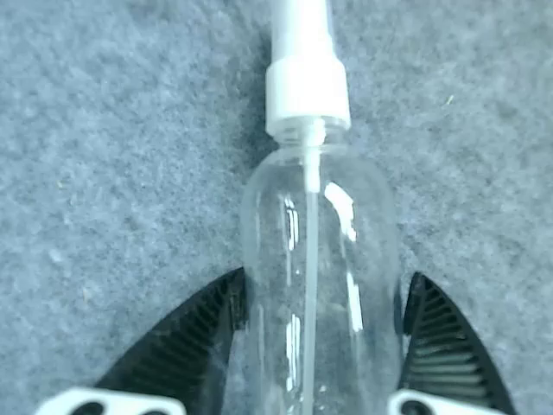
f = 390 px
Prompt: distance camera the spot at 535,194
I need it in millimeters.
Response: 126 millimeters.

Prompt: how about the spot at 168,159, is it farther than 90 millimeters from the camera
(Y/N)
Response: Y.

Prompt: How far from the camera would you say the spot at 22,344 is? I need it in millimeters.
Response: 126 millimeters.

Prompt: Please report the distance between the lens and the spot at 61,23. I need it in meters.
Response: 0.127 meters.

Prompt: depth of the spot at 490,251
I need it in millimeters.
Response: 126 millimeters.

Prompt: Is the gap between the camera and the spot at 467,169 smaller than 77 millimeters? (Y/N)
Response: N.

